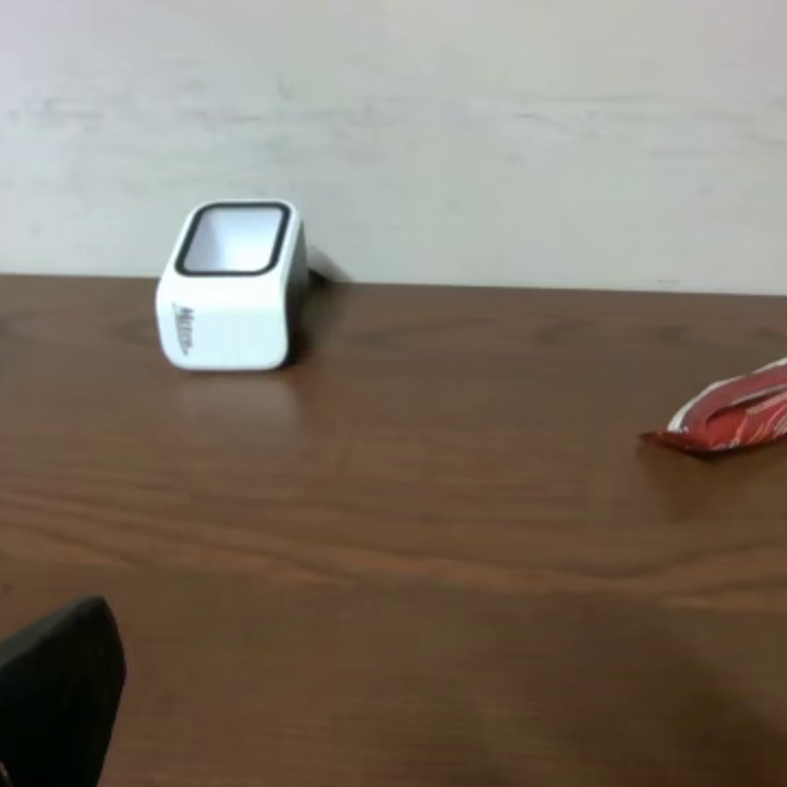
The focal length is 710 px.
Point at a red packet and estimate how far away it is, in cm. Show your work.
Location: (759, 405)
Opposite edges: (752, 372), (776, 437)
Apparent span = sqrt((776 - 752)**2 + (437 - 372)**2) = 69 px
Real span ~ 4.1 cm
Distance from the camera = focal length * real span / apparent span = 710 * 4.1 / 69 = 42.2 cm
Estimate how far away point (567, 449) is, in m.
0.41
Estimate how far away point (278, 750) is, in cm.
25.5
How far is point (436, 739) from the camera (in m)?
0.26
